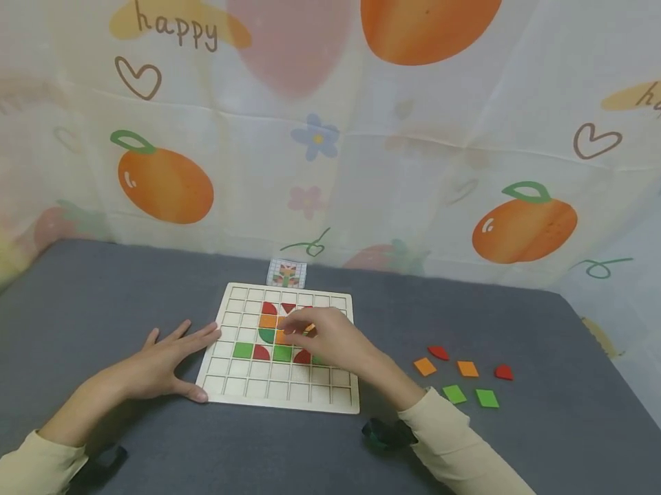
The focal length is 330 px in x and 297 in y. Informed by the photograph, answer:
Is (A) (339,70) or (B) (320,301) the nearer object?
(A) (339,70)

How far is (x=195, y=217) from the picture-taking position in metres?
0.57

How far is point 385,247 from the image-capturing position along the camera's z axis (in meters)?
0.64

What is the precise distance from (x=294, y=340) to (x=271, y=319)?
0.345ft

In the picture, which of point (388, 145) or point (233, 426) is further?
point (388, 145)

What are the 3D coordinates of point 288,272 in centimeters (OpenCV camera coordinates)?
(-8.1, 5.4, 63.1)

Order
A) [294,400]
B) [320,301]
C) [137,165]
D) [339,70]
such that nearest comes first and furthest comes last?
[339,70], [294,400], [137,165], [320,301]

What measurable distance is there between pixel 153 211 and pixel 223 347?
0.967 feet

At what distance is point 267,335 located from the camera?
514 millimetres

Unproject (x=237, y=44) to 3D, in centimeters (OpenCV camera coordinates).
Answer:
(-10.7, -26.0, 37.5)

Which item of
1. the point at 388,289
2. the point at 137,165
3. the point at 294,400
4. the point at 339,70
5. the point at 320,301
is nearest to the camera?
the point at 339,70

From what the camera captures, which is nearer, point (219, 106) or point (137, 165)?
point (219, 106)

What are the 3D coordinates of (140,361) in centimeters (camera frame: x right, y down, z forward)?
(-21.8, 14.6, 36.5)

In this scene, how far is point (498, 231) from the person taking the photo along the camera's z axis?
1.983ft

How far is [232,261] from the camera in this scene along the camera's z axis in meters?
0.64

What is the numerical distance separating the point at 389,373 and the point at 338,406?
0.373ft

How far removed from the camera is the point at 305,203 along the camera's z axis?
547 millimetres

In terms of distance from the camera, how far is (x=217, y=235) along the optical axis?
61.0 cm

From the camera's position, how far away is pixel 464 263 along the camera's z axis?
658 mm

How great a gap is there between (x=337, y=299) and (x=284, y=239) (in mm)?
155

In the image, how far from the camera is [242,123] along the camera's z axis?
0.45 m

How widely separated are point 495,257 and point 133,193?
0.66 metres

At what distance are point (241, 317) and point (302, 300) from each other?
113mm
